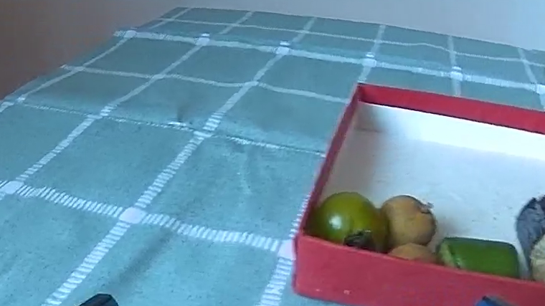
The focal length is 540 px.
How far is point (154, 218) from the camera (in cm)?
28.5
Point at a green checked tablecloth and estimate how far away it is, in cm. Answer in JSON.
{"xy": [100, 182], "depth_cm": 31.3}
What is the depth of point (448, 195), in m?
0.32
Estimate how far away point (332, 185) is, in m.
0.30
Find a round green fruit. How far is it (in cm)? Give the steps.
Location: (347, 218)
Endpoints: (312, 211), (387, 227)
Span in the image = sqrt((387 - 312)**2 + (227 - 211)**2) = 77 px
True span ~ 3.5 cm
Distance from the camera = focal length * true span / span in the image = 540 * 3.5 / 77 = 24.5 cm
